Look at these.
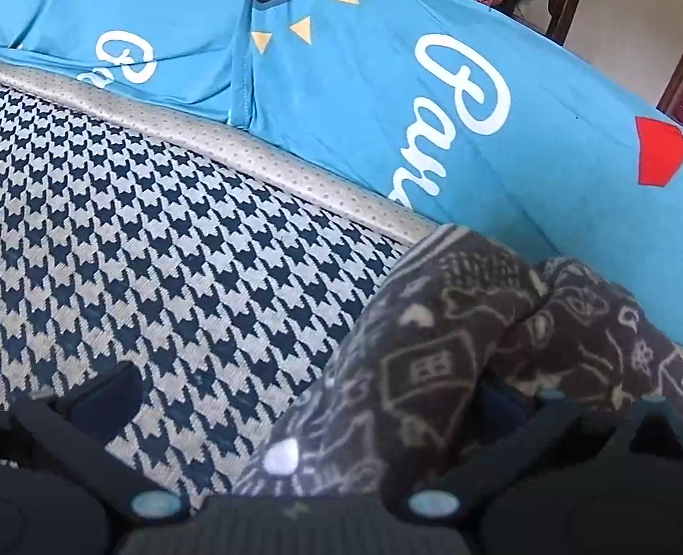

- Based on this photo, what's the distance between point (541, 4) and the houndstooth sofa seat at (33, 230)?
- 212.2 cm
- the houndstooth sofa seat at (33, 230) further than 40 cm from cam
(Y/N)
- N
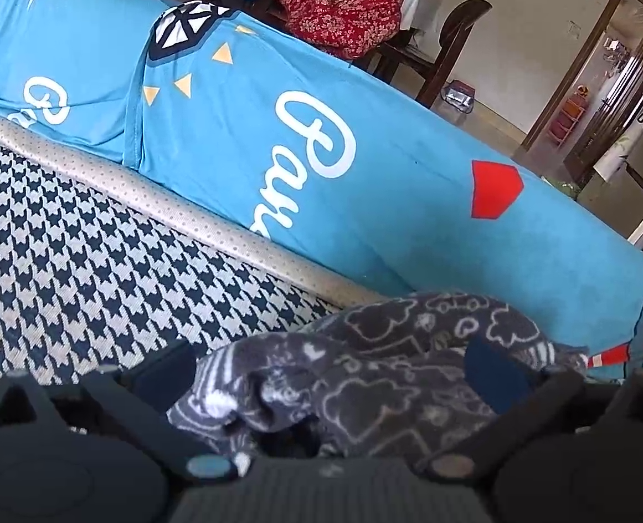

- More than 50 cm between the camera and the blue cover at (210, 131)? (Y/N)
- N
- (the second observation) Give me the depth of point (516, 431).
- 6.7 cm
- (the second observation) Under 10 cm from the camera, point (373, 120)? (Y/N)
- N
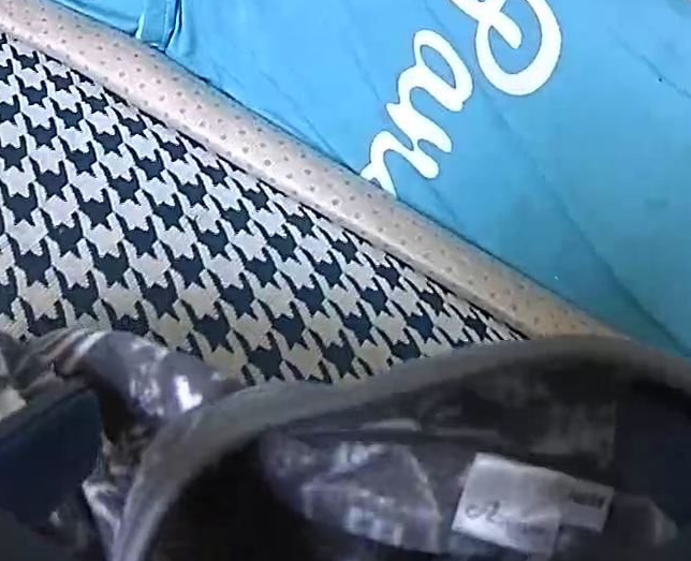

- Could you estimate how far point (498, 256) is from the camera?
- 42.1 cm
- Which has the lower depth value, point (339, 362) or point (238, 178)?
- Point (339, 362)
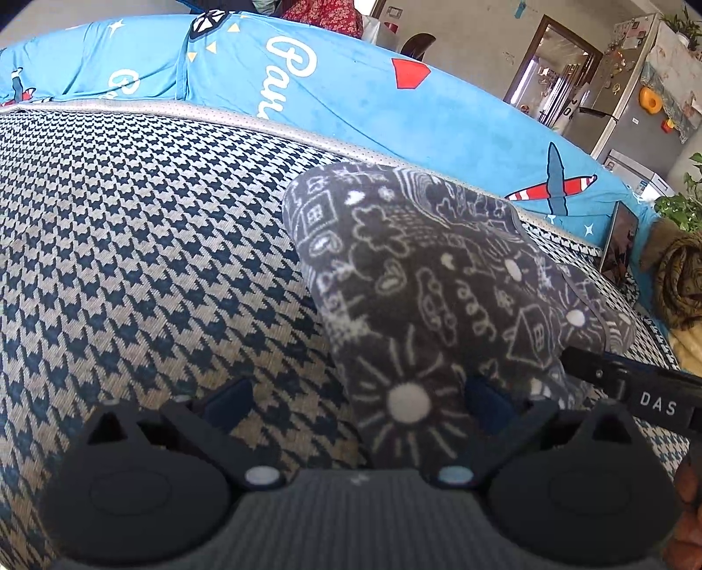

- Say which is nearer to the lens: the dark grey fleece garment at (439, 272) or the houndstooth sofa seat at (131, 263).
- The dark grey fleece garment
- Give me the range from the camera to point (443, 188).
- 23.6 cm
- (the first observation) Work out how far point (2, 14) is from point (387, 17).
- 43.2 cm
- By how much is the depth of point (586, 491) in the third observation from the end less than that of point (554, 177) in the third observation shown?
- 35.5 cm
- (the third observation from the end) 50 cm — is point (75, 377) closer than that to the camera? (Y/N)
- Y
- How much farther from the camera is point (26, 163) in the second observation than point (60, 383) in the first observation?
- 13.0 cm
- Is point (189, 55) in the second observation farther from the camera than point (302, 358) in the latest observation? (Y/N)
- Y
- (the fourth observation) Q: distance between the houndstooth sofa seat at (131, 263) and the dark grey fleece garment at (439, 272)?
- 20.2 cm
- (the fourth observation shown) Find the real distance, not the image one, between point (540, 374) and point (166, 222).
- 28.5 cm
